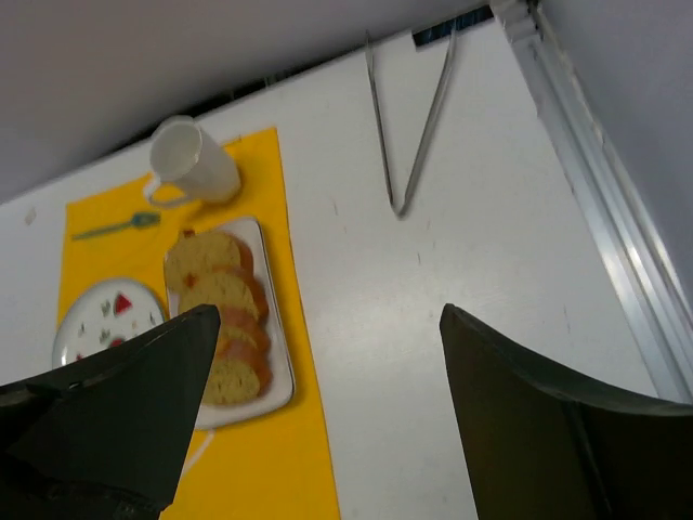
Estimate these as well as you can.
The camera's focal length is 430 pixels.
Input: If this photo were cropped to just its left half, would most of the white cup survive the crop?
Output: yes
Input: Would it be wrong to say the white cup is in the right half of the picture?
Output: yes
